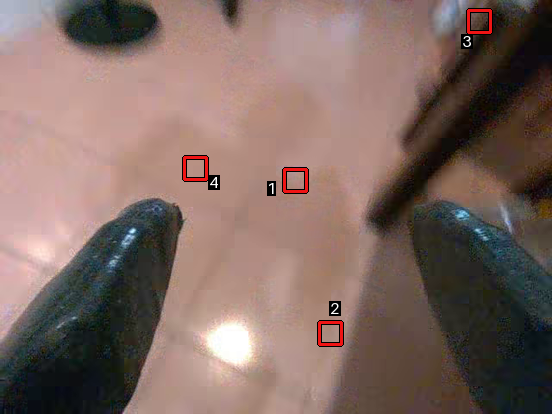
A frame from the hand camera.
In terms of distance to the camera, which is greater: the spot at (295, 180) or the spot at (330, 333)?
the spot at (295, 180)
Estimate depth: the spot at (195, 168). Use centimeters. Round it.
91 cm
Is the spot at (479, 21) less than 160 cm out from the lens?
yes
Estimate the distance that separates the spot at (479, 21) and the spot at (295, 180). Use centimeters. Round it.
57 cm
